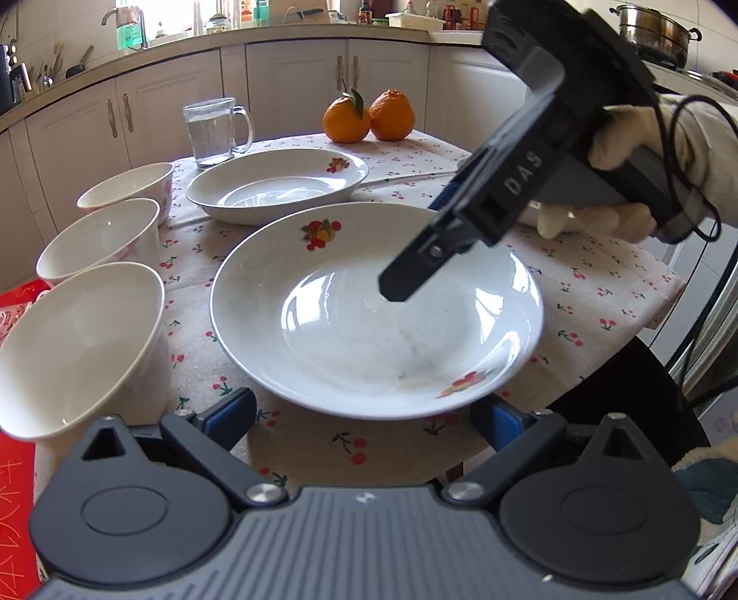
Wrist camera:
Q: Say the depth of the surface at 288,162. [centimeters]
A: 37.4 cm.
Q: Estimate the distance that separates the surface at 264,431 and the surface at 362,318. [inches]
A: 3.4 in.
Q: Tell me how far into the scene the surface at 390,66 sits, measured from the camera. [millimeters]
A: 1121 mm.
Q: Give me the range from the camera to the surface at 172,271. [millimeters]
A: 242 mm.
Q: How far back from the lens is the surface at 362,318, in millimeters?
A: 198 mm.
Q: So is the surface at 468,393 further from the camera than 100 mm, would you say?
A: Yes.
